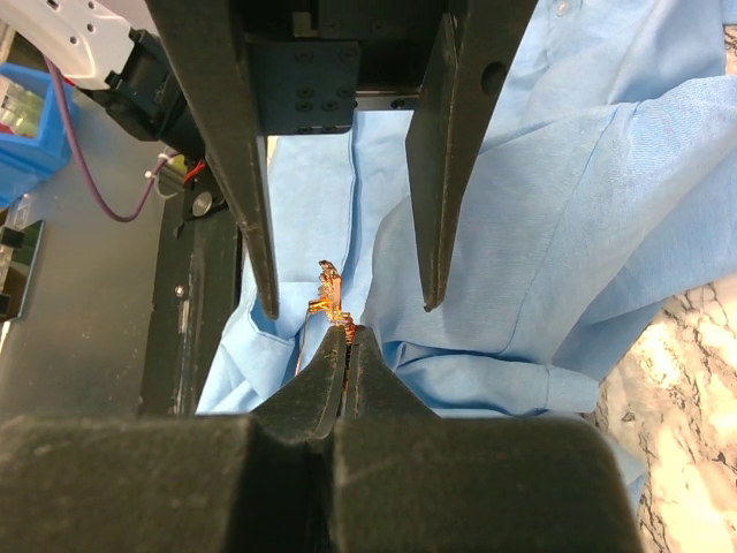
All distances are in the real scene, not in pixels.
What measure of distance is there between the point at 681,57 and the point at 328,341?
0.827 ft

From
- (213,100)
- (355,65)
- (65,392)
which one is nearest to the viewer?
(213,100)

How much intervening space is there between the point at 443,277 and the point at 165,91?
40.5 centimetres

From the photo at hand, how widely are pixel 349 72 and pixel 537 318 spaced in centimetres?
12.7

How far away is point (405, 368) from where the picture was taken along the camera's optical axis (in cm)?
20.7

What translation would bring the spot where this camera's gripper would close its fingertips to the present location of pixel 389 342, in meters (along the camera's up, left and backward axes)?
(-0.008, -0.014, -0.047)

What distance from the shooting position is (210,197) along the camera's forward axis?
504 millimetres

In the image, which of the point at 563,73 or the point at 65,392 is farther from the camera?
the point at 65,392

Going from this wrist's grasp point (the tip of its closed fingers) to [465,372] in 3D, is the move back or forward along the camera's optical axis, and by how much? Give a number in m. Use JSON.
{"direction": "forward", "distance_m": 0.056}

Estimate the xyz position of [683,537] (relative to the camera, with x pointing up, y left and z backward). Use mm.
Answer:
(-129, -156, -223)

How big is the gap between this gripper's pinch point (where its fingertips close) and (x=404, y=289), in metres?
0.054

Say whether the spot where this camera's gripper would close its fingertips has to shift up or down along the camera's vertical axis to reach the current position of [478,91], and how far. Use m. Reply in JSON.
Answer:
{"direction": "up", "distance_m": 0.075}

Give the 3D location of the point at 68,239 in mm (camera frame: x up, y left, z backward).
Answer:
(59, 449, -662)

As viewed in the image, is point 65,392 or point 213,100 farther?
point 65,392

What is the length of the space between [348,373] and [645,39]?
23.7 cm

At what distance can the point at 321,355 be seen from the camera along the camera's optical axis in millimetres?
117

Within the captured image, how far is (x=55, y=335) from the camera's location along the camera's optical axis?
59.2cm

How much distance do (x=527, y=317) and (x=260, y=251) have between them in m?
0.120

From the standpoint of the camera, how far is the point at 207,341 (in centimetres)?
44.2

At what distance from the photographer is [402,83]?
17.8 cm

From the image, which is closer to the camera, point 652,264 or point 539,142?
point 539,142

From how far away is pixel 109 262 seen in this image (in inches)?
22.89

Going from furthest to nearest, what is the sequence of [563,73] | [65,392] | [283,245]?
[65,392]
[283,245]
[563,73]

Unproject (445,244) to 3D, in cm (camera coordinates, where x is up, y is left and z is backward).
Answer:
(1.2, -2.5, -15.6)

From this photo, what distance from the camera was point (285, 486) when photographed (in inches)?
1.94

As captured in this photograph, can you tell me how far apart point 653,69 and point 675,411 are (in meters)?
0.179

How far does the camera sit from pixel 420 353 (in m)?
0.204
